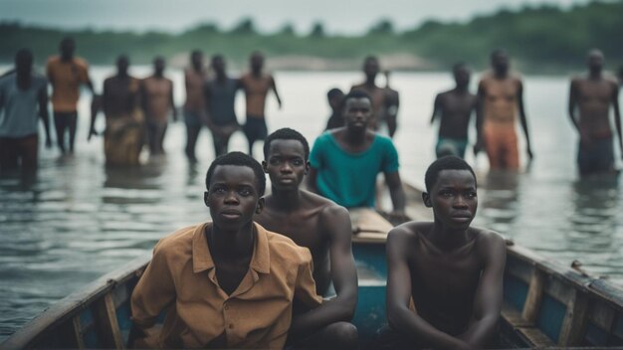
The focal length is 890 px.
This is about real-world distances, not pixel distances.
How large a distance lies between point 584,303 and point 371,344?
45.2 inches

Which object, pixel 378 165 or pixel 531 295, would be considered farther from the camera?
pixel 378 165

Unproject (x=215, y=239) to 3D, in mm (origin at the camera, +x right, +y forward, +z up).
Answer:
(-404, 3752, -270)

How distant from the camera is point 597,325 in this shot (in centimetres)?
455

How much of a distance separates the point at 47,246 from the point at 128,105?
238 inches

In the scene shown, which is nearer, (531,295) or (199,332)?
(199,332)

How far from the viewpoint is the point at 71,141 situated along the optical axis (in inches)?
610

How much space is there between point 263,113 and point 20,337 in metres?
10.2

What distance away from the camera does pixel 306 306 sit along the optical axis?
399 cm

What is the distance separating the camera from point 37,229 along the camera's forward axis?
914cm

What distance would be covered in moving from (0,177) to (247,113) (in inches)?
145

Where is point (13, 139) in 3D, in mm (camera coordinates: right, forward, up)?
(-4044, 12109, 479)

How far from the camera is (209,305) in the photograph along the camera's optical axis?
3658 millimetres

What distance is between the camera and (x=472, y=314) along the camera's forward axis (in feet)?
13.8

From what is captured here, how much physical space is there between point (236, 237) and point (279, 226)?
3.50 feet

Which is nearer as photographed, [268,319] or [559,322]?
[268,319]

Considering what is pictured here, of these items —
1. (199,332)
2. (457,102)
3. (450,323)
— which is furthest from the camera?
(457,102)

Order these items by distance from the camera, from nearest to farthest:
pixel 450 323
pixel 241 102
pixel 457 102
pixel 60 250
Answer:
pixel 450 323
pixel 60 250
pixel 457 102
pixel 241 102

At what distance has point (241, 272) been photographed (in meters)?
3.75

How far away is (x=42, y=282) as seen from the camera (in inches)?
275

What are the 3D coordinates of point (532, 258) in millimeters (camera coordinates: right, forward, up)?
(1322, 5328, -496)

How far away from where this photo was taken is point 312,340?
393cm

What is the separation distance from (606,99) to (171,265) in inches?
367
